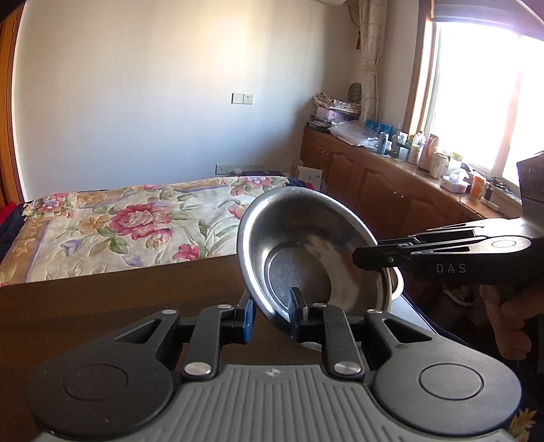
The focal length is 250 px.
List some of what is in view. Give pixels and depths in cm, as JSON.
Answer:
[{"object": "dark wooden bench", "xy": [102, 305], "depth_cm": 26.5}]

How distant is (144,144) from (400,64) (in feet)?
6.61

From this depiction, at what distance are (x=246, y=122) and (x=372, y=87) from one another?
104.6 centimetres

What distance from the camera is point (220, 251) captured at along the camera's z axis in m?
0.84

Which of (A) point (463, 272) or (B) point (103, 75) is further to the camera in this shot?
(B) point (103, 75)

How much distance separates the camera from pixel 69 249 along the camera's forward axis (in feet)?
2.20

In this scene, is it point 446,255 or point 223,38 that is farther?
point 223,38

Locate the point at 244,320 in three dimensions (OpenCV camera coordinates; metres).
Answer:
(-0.012, 0.035, 0.100)

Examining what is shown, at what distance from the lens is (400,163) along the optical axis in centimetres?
134.2

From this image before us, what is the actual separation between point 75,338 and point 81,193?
3.750ft

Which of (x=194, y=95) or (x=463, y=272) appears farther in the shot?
(x=194, y=95)

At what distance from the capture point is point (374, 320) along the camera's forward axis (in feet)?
0.28

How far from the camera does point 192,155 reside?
183.8 centimetres

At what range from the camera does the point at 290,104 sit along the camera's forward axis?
190.4 centimetres

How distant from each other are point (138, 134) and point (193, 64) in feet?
2.15

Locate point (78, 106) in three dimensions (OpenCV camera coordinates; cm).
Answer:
(-141.1, -93.7, 122.6)

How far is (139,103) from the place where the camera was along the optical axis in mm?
1446

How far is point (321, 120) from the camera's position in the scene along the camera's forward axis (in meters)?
1.90
